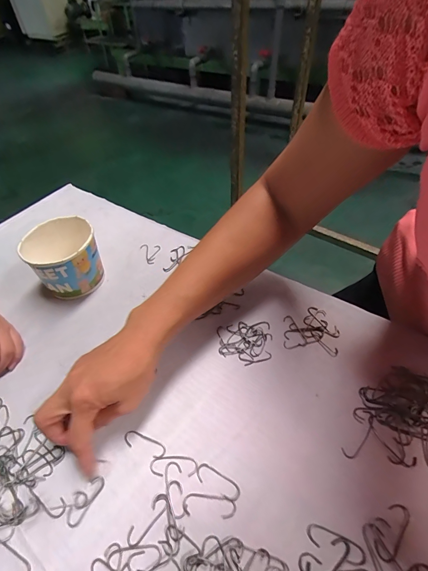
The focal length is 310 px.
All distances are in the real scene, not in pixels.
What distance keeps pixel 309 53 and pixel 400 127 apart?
3.478 feet

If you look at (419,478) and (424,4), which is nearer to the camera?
(424,4)

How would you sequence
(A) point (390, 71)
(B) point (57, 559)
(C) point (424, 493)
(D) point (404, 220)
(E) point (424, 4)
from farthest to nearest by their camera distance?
(D) point (404, 220), (C) point (424, 493), (B) point (57, 559), (A) point (390, 71), (E) point (424, 4)

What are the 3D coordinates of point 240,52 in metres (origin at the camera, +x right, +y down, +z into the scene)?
(0.060, -0.553, 0.793)

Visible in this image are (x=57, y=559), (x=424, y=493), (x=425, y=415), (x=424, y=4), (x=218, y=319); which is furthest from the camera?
(x=218, y=319)

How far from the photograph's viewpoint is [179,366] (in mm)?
343

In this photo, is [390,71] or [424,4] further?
[390,71]

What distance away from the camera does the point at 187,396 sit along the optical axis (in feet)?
1.041

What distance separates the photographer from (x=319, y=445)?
11.24 inches

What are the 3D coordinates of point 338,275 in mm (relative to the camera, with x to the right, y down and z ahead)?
(609, -44, 1603)

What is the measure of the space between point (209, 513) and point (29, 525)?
6.01 inches

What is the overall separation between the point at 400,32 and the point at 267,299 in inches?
10.69

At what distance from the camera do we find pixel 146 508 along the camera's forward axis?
0.828 ft

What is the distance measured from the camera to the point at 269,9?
2223 mm

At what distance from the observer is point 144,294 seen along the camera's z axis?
413mm

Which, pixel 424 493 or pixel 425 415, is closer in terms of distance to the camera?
pixel 424 493

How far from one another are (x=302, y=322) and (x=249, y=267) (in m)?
0.105

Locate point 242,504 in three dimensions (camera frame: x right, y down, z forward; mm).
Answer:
(23, 184, 254)

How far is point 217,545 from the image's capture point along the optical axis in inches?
9.27

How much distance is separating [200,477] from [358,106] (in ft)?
1.009

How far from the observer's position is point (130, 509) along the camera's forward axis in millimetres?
252

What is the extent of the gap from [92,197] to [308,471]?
21.54 inches

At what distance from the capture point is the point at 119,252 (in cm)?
46.9
